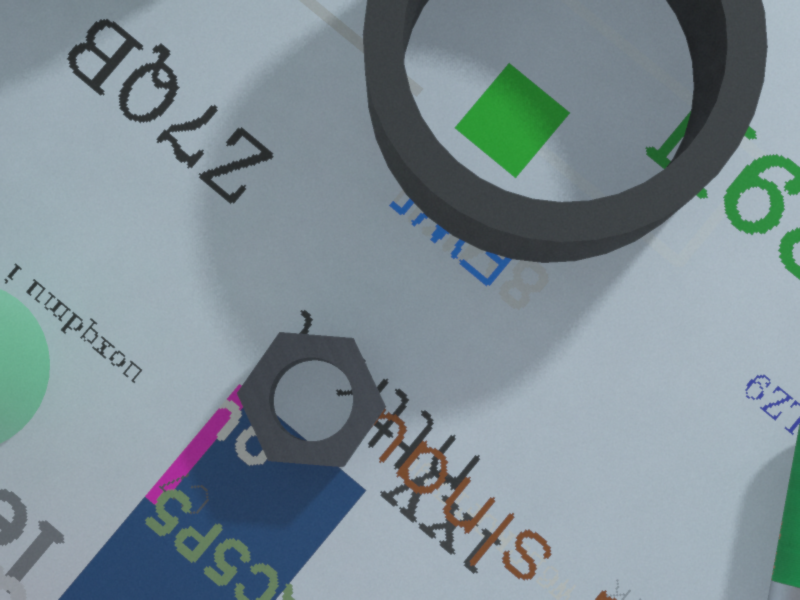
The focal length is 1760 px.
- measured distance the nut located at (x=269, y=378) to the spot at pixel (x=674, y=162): 11 centimeters
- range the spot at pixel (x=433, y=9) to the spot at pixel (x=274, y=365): 10 centimeters
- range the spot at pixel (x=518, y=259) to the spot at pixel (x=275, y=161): 7 centimeters
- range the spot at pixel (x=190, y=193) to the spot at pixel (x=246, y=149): 2 centimeters
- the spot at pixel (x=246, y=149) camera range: 46 centimeters
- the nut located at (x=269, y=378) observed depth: 44 centimeters
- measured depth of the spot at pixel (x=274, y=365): 44 centimeters
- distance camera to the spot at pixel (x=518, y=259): 45 centimeters
